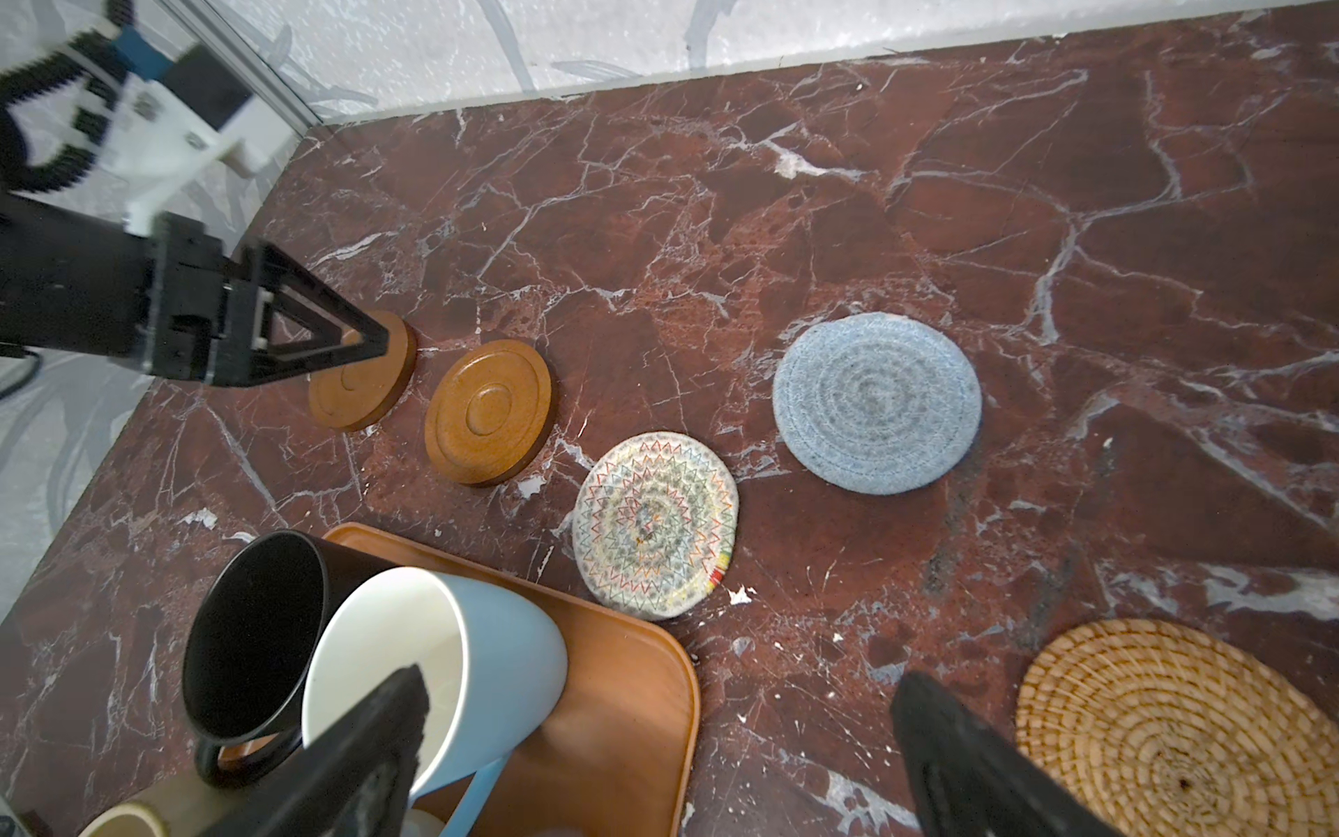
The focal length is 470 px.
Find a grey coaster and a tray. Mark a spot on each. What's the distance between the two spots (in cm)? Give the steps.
Grey coaster: at (876, 390), depth ≈ 27.0 cm
Tray: at (597, 774), depth ≈ 24.9 cm
Offset in the image plane ≈ 24.7 cm
Depth offset = 27.0 - 24.9 = 2.1 cm
Total distance = sqrt(offset in the image plane^2 + depth offset^2) = sqrt(24.7^2 + 2.1^2) = 24.8 cm
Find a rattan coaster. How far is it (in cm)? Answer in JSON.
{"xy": [1164, 725], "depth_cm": 19.0}
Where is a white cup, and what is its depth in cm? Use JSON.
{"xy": [467, 640], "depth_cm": 18.5}
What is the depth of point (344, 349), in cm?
26.8
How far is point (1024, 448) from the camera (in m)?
0.242
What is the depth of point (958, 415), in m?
0.251
